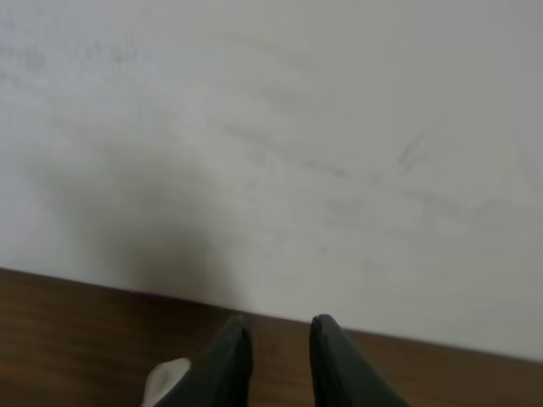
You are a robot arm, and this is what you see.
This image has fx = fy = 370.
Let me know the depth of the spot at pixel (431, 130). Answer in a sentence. It's about 17.6 centimeters away.
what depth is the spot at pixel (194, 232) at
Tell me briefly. Around 21.2 centimeters.
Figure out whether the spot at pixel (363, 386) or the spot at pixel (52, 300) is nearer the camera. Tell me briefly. The spot at pixel (363, 386).
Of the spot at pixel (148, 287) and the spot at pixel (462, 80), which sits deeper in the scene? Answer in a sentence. The spot at pixel (148, 287) is the farther one.
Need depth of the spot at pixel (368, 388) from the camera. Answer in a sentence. It's roughly 6.0 centimeters from the lens.
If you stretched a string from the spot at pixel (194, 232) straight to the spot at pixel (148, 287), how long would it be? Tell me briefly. Estimated: 6.3 centimeters.
